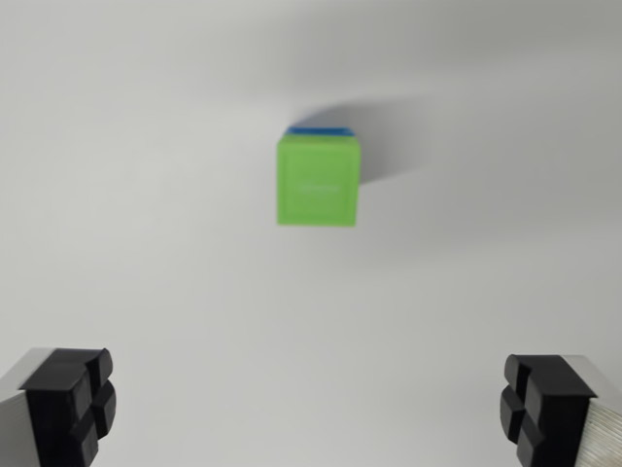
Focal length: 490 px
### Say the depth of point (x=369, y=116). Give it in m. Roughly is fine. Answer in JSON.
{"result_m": 0.41}

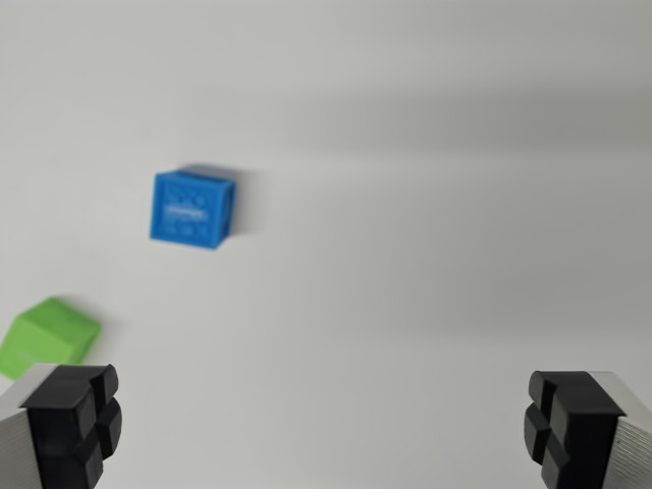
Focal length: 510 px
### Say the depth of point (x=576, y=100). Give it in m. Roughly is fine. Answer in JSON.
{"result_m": 0.44}

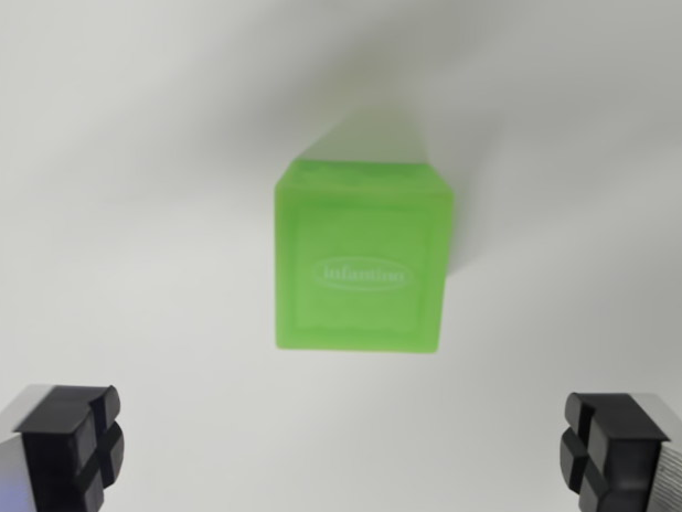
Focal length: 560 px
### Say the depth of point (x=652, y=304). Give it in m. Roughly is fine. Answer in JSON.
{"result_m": 0.23}

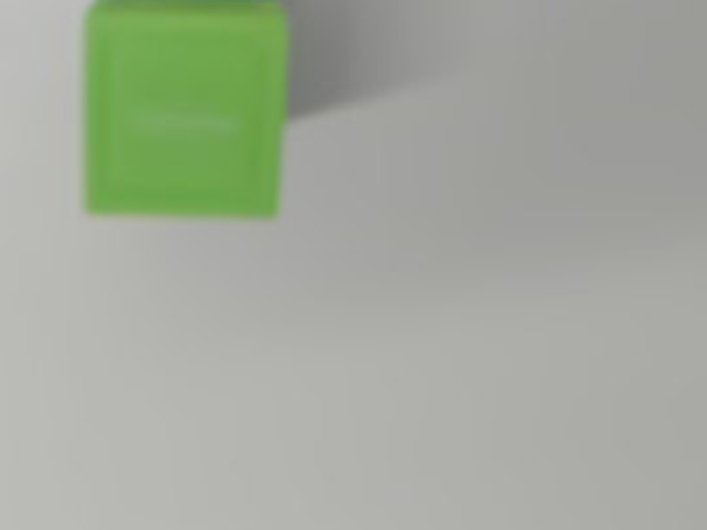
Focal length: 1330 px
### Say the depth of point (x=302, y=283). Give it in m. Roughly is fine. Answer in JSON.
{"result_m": 0.48}

